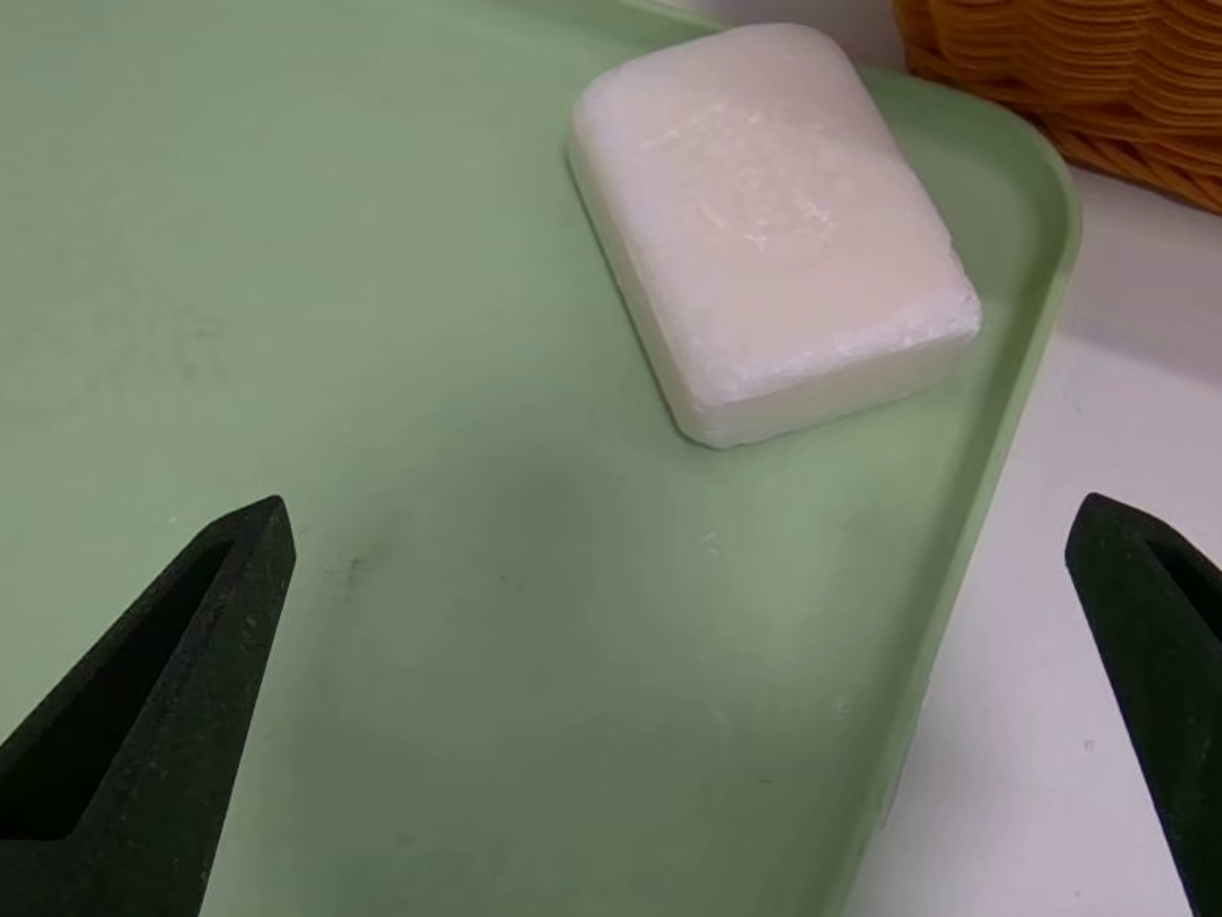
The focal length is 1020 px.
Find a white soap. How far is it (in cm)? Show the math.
Position in the image: (801, 296)
Edges: (621, 288), (911, 169)
Size in the image = sqrt((911 - 621)^2 + (288 - 169)^2) = 313 px
Real size: about 6.0 cm
Depth = focal length * real size / size in the image = 1020 * 6.0 / 313 = 19.6 cm
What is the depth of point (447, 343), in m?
0.224
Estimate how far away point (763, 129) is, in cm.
20.2
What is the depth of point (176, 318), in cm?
23.0
